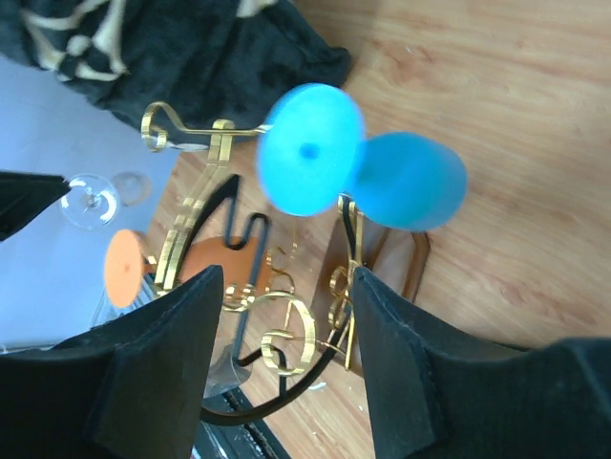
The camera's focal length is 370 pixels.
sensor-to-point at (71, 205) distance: 0.424 metres.
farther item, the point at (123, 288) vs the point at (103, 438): The point at (123, 288).
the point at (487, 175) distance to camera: 0.418 metres.
